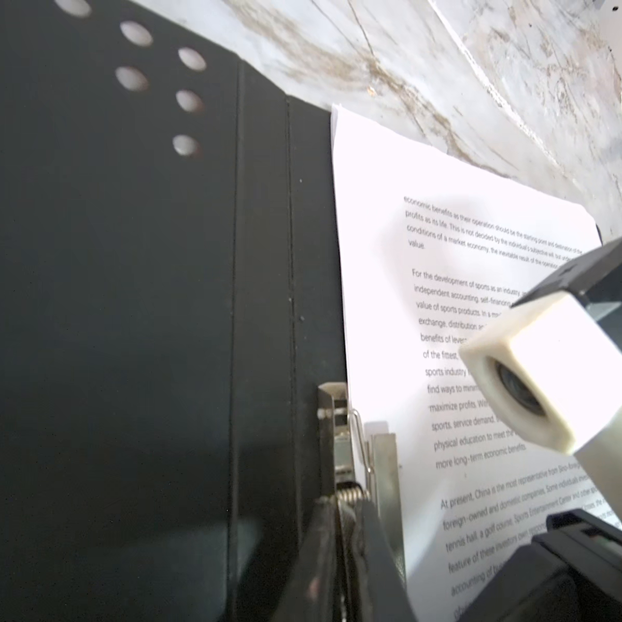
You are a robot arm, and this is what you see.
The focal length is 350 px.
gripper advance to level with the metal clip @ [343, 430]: 2.1cm.
